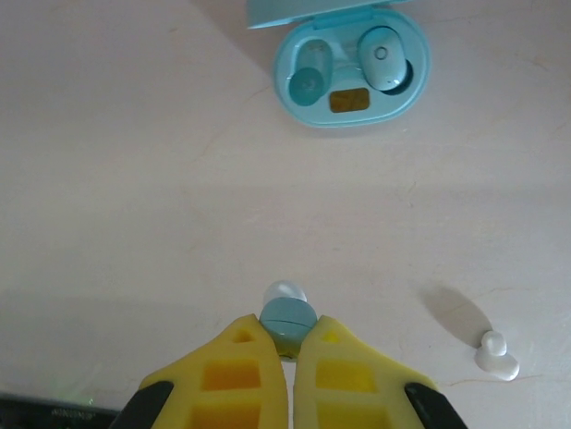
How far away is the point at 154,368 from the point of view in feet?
0.902

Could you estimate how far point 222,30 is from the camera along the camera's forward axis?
6.13 inches

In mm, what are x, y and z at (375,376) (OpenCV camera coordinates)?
(16, 30, 66)

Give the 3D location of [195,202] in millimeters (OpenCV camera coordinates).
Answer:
(-49, -6, 199)

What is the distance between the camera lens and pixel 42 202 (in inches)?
8.75

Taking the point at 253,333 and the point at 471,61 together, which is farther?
the point at 471,61

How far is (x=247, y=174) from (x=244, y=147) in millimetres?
14

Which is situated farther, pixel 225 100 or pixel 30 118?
pixel 30 118

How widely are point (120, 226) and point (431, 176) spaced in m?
0.176

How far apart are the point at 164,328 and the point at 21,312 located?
124 millimetres

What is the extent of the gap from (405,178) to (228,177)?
0.285 ft

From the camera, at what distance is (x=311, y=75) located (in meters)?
0.142

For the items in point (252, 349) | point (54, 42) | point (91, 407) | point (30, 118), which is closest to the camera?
point (252, 349)

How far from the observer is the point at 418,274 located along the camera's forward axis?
0.622 feet

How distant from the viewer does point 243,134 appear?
0.175 meters

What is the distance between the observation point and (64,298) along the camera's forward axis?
26.0 centimetres

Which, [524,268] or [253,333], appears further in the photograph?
[524,268]

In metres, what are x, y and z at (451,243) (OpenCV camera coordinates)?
(0.081, 0.014, 0.178)

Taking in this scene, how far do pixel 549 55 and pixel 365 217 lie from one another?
97 millimetres

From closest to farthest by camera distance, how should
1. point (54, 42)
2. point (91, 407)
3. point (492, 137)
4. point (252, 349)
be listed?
point (252, 349), point (492, 137), point (54, 42), point (91, 407)

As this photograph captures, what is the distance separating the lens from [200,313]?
0.237m

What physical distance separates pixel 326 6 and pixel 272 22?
0.017m

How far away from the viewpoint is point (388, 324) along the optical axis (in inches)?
8.21
